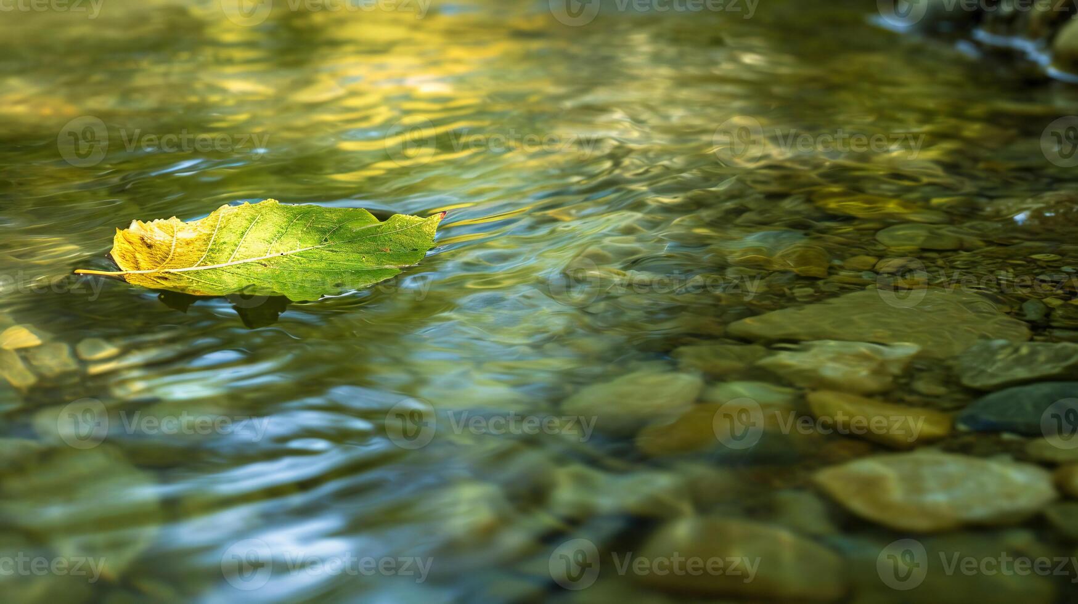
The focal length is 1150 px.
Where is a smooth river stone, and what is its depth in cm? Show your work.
Position in the image: (892, 320)
Edges: (732, 323), (1027, 327)
Span in the image = sqrt((1027 - 732)^2 + (327 - 323)^2) = 295 px
Actual span ≈ 9.0 cm
Depth = focal length * actual span / span in the image = 1150 * 9.0 / 295 = 35.1 cm
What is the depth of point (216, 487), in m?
0.285
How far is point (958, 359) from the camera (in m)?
0.329
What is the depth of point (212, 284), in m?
0.362
